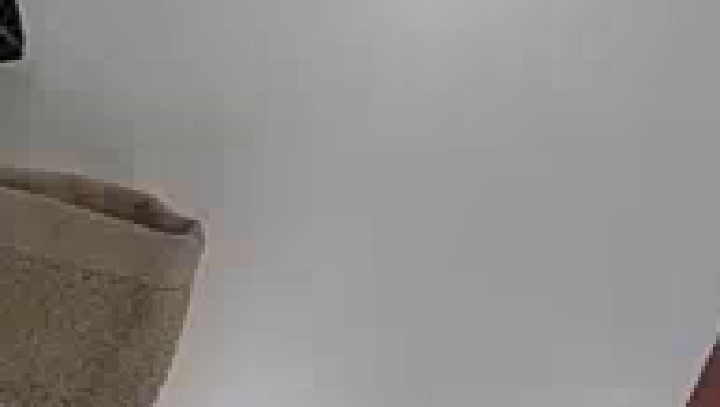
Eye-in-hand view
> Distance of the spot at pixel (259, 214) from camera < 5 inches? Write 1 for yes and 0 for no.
0
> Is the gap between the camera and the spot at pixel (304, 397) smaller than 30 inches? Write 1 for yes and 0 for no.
1
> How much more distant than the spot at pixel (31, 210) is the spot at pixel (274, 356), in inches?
Approximately 3.5 inches
